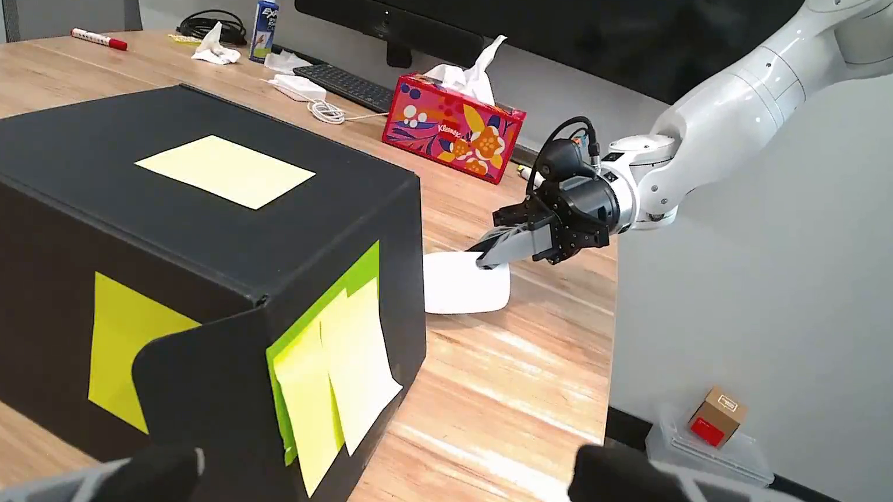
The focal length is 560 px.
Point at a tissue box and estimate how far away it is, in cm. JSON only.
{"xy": [445, 126], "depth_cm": 97.4}
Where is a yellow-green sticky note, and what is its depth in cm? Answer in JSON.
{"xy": [130, 318], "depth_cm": 25.0}
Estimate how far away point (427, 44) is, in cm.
125.3
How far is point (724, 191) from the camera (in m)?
1.31
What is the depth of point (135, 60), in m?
1.04
